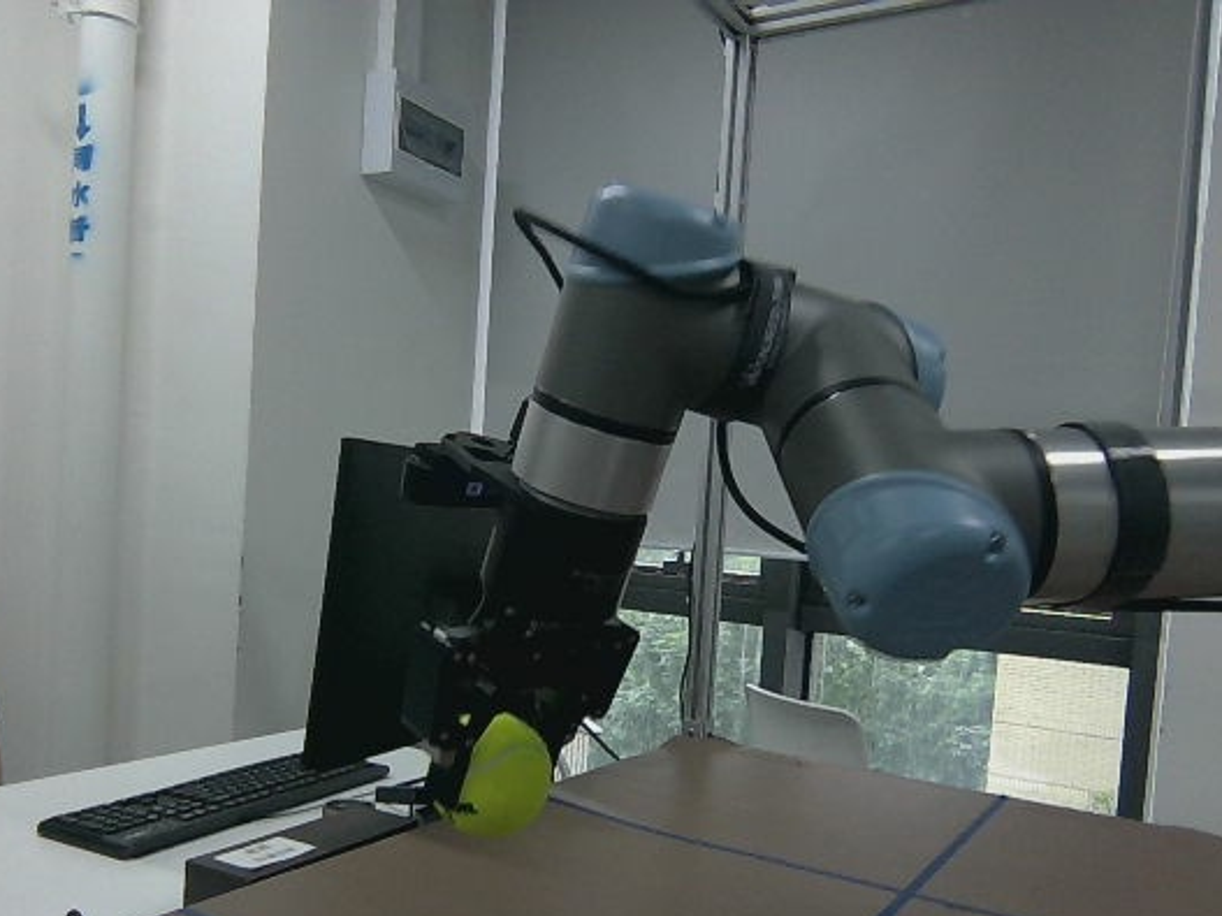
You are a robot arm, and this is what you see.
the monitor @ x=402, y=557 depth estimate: 1.101m
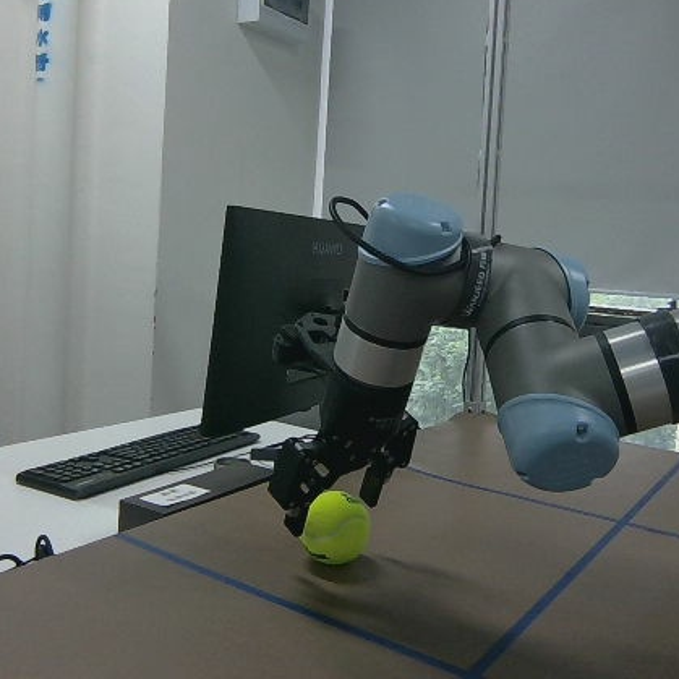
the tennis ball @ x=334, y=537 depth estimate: 0.697m
